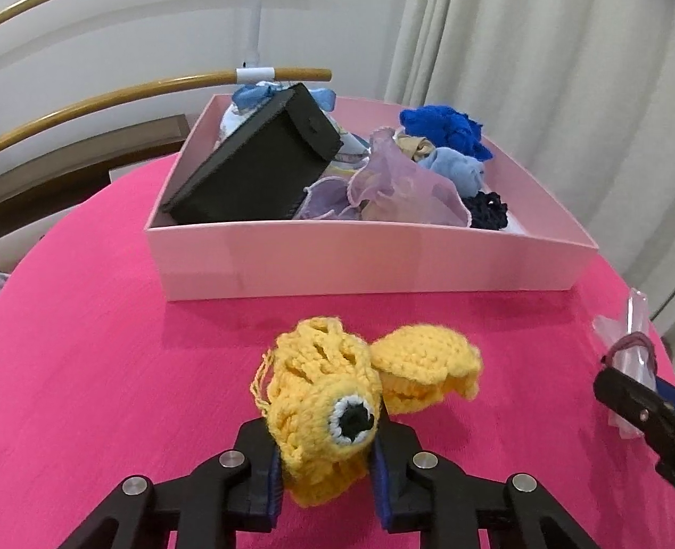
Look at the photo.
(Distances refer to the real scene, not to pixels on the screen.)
Distance between the spot at pixel <594, 202> and the spot at pixel <180, 346> please -> 113.2 cm
What's the as-the-crow-flies distance from the spot at pixel <246, 426> to the spot at pixel <534, 304>? -> 22.1 cm
Is the camera closer to the spot at pixel <420, 239> than to the spot at pixel <246, 426>? -> nope
I need to know if the spot at pixel <180, 346> is closer than 7 cm to the camera. -> nope
Q: distance between the spot at pixel <420, 239> and the spot at pixel <501, 215>? -> 12.4 cm
